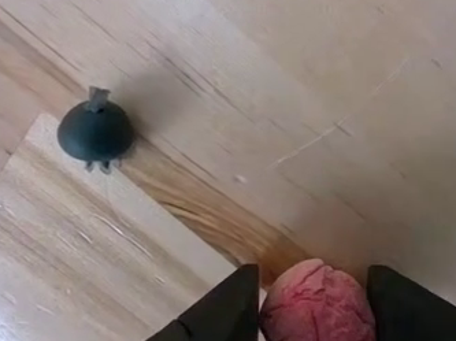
The pink-red round fruit lies at roughly 0.092m from the camera.
For the tiny dark berry, the width is 0.015m.
Relative to the camera, the tiny dark berry sits at a depth of 0.095m.
